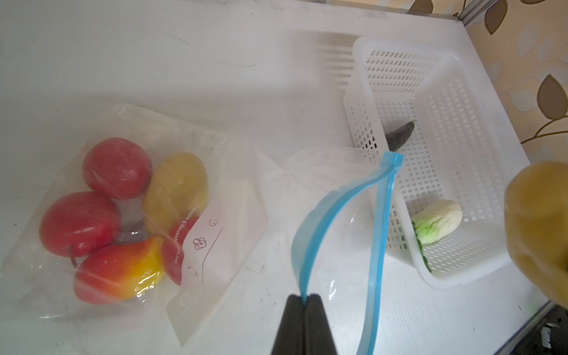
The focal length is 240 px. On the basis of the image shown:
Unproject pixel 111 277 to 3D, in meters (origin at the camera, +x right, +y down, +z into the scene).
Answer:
(-0.160, 0.088, 0.243)

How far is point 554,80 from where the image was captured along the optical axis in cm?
55.9

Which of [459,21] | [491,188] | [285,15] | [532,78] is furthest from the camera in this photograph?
[459,21]

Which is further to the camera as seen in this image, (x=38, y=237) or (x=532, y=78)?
(x=532, y=78)

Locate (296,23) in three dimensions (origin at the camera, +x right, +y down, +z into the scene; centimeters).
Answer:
(2.7, -28.1, 46.1)

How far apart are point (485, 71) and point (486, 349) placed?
661 mm

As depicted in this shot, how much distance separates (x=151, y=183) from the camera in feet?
0.902

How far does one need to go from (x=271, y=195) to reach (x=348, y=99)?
0.213 meters

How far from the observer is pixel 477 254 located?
0.330 metres

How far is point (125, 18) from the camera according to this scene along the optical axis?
364mm

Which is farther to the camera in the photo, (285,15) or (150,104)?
(285,15)

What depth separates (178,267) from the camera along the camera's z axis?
0.264 m

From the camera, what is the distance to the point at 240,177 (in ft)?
1.140

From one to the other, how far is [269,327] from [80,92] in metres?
0.361

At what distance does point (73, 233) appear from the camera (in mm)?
240

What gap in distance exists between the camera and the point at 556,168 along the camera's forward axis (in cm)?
12.4

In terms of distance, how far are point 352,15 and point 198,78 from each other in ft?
1.242

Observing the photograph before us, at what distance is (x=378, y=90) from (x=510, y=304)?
46.5cm

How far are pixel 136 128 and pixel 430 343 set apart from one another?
0.516 m

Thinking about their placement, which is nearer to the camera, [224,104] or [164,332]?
[164,332]

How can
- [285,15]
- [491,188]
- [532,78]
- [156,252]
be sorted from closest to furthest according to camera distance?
[156,252]
[491,188]
[285,15]
[532,78]

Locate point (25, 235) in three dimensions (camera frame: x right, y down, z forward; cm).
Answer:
(-26.1, 5.4, 27.0)

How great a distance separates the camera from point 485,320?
40.4 centimetres
